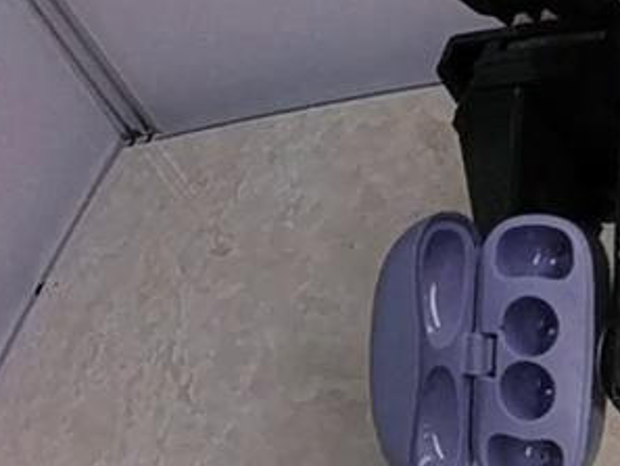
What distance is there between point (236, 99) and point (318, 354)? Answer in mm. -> about 433 mm
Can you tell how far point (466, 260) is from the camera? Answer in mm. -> about 160 mm
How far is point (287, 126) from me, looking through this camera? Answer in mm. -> about 724 mm
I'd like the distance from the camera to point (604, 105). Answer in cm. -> about 18.1 cm
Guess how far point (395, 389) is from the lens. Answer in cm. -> about 15.2 cm
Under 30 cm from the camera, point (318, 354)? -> no
